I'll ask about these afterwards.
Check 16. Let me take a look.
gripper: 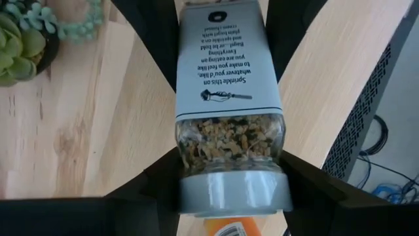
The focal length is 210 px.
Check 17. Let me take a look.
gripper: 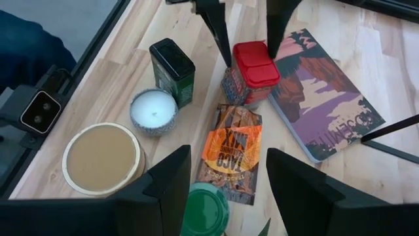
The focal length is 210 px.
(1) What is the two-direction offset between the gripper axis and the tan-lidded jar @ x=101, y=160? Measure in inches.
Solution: left by 3.8 inches; down by 1.3 inches
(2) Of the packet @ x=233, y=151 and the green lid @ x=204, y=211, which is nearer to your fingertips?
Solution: the green lid
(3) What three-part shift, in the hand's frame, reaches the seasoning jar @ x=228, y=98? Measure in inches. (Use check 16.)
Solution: left by 0.1 inches; up by 1.4 inches; back by 0.7 inches
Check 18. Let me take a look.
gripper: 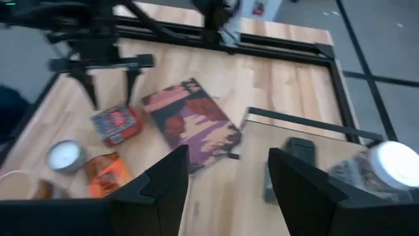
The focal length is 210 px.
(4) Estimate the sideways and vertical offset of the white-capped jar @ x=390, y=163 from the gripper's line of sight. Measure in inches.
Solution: right by 6.2 inches; down by 2.1 inches
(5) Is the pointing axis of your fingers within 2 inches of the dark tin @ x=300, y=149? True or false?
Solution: false
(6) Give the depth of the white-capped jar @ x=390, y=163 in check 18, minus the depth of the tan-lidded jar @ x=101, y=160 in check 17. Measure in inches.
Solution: 1.2 inches
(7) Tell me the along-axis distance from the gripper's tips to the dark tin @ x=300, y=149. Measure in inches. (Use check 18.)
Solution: 4.0 inches
